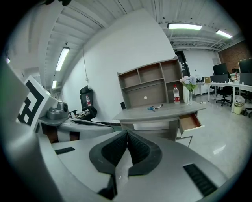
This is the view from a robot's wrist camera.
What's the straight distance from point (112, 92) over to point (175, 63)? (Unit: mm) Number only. 1156
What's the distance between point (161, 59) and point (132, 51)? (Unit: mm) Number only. 476
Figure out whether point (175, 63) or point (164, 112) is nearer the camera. point (164, 112)
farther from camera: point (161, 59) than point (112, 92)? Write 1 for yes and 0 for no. 0
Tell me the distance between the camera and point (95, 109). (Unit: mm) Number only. 1346
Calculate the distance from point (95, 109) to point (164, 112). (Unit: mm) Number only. 1413
